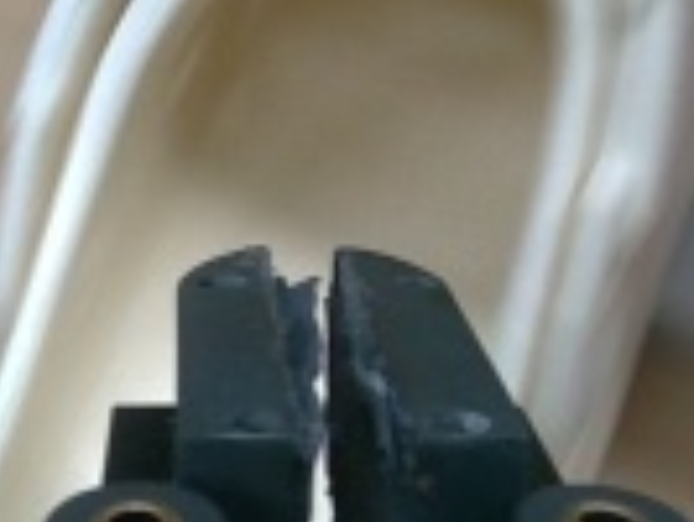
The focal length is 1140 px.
Question: closer one? pixel column 420, row 472 / pixel column 2, row 44
Answer: pixel column 420, row 472

Question: Is it pixel column 665, row 425 or pixel column 284, row 362 that's farther from the camera?
Answer: pixel column 665, row 425

Question: From where this photo was taken, how far away is pixel column 28, row 456 in m? Leave out the unit.
Answer: 0.224

Question: Pixel column 294, row 383 and pixel column 232, row 227: which is further from the camera?
Answer: pixel column 232, row 227

Question: Say how far pixel column 28, row 456 is from pixel column 294, row 383. I need it in m. Leave out the unit.
Answer: 0.153

Question: dist pixel column 2, row 44 to pixel column 284, row 362 in m? Leave out the unit.
Answer: 0.236

